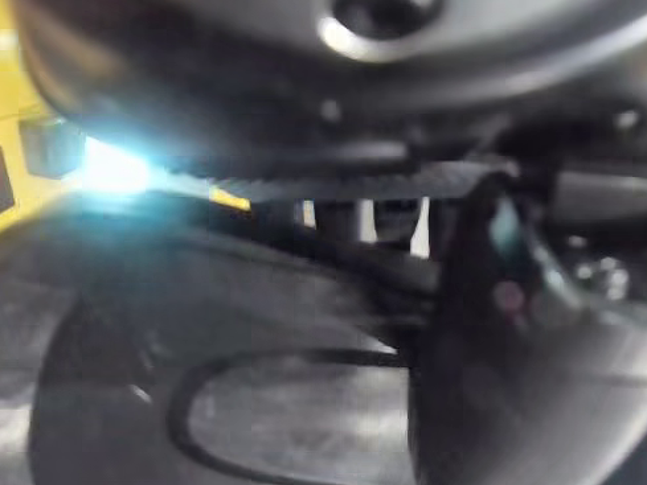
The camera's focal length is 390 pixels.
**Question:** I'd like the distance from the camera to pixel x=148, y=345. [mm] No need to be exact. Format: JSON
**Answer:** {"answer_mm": 103}

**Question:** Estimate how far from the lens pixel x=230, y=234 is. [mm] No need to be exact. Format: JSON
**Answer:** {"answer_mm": 96}

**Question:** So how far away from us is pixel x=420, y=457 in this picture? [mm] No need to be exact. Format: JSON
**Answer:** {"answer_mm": 78}

